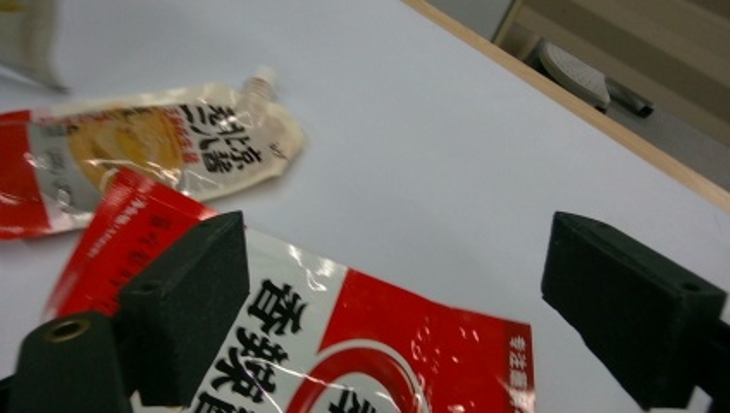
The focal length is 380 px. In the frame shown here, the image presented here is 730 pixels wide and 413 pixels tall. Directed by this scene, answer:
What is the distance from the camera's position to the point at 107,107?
9.15 inches

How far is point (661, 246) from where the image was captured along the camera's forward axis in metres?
0.28

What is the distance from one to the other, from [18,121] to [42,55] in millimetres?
59

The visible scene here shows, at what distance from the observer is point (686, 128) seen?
181.0 cm

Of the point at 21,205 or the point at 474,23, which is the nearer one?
the point at 21,205

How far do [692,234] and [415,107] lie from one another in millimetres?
246

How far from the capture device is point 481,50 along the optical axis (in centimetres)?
45.9

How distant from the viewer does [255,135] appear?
24.1 centimetres

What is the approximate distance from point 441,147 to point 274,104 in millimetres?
128

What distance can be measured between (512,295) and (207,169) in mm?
190

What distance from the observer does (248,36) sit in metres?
0.32

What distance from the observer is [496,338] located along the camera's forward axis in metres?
0.19

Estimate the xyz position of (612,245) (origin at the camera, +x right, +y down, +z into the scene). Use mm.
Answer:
(52, 8, 79)

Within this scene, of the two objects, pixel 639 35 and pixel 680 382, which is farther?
pixel 639 35

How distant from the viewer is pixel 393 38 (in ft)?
1.26

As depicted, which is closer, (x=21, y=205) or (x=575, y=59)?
(x=21, y=205)

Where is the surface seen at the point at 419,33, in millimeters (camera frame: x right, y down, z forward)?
(60, -188, 406)

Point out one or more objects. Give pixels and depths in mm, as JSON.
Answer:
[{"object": "beige spouted pouch", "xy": [162, 147], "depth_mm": 203}, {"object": "red snack packet", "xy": [371, 343], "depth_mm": 178}]
